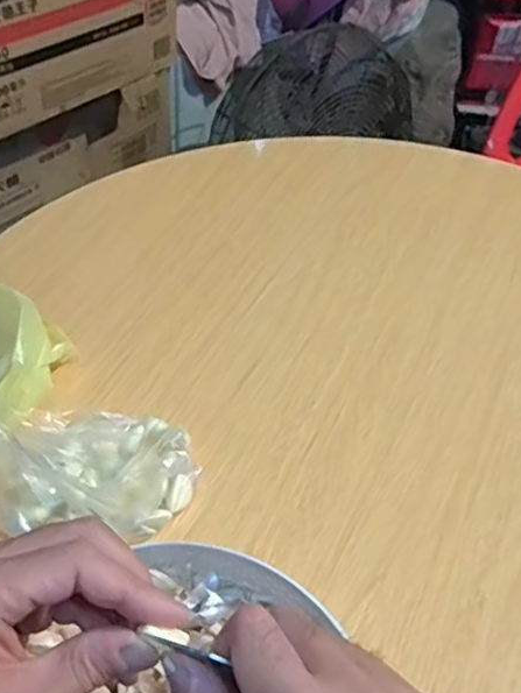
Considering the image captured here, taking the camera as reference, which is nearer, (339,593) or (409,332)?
(339,593)

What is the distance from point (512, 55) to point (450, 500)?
1.45 meters

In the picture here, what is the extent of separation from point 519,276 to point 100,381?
45.1cm

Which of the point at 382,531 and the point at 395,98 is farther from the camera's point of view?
the point at 395,98

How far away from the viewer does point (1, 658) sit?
23.1cm

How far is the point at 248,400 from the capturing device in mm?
594

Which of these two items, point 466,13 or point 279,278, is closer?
point 279,278

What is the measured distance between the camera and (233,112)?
129.0cm

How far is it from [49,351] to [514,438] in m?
0.40

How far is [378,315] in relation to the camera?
0.68 metres

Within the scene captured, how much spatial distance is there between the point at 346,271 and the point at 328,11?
3.194 ft

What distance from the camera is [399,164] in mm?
876

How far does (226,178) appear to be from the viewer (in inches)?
33.40

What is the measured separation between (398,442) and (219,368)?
0.17m

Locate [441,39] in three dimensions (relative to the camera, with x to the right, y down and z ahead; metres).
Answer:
(0.398, -0.682, 1.594)

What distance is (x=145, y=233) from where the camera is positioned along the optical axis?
2.511 feet

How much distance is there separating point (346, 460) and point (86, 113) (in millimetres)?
784

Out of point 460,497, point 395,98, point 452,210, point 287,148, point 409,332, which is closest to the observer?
point 460,497

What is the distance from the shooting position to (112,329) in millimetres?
656

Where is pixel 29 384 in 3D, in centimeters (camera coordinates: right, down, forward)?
(-19.0, 3.1, 53.1)

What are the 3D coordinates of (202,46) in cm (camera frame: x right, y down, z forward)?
(-12.4, -62.0, 143.0)

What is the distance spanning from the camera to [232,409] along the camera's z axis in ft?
1.93

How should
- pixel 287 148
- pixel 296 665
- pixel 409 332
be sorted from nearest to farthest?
pixel 296 665 → pixel 409 332 → pixel 287 148
